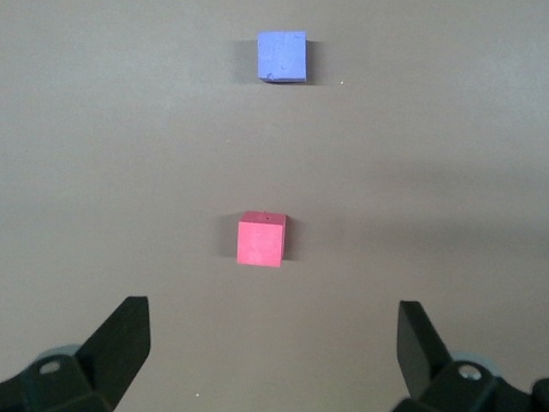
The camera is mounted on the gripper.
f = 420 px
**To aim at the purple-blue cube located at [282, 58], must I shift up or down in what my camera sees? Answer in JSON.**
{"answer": "up"}

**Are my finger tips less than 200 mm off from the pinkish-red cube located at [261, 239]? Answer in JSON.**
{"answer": false}

